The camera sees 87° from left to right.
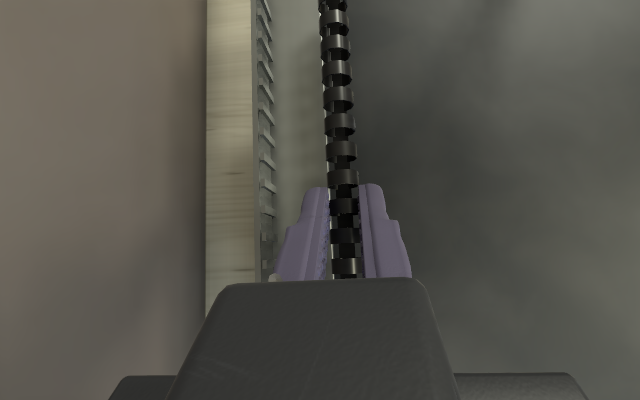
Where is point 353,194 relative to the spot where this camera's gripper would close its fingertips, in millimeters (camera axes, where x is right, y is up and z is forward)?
(8, 4, 29)

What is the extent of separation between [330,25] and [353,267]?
133mm

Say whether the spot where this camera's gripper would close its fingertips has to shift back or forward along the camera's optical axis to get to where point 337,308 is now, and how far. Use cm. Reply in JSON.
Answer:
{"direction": "back", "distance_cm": 12.4}

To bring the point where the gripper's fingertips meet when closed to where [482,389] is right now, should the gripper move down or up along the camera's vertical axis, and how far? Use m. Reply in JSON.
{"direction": "down", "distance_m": 0.030}

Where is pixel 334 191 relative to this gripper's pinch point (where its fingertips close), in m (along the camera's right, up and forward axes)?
(-0.003, 0.005, 0.031)

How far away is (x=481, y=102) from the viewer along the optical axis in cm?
19.6

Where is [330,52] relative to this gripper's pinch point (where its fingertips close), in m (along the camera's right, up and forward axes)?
(-0.006, 0.082, 0.017)

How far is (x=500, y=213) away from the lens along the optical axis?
0.612 feet

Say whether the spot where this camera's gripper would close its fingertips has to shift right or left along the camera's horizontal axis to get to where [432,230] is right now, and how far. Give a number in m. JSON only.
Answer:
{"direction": "right", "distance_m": 0.051}

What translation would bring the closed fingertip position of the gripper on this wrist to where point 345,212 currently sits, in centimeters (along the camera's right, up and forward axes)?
(0.0, -0.5, -1.0)

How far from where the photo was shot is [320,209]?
5.65 inches

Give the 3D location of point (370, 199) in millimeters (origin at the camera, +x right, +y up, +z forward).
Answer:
(22, 0, 146)

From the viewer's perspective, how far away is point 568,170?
186 millimetres

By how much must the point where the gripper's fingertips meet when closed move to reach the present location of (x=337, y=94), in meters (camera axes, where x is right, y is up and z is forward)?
(-0.003, 0.053, -0.002)

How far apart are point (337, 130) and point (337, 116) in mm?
15

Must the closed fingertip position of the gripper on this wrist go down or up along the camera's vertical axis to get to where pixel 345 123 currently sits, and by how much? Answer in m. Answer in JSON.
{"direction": "up", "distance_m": 0.038}

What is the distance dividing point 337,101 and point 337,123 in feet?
0.075

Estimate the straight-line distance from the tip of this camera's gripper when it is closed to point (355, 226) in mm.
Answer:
31

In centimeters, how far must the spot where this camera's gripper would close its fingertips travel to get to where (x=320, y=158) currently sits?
4.2

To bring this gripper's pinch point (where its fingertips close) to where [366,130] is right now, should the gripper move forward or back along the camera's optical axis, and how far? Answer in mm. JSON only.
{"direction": "forward", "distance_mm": 34}
